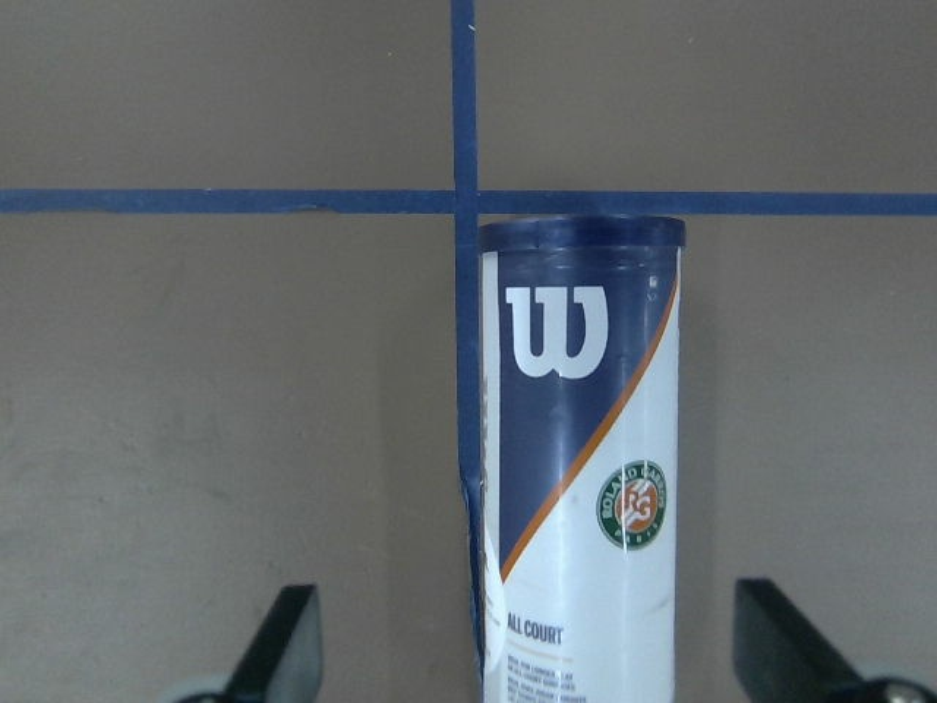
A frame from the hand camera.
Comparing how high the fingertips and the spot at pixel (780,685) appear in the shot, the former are higher.
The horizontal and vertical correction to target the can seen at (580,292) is 0.9 inches right and 2.7 inches up.
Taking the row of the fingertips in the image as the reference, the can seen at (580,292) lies above it.
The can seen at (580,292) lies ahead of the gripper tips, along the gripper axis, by 2.8 inches.
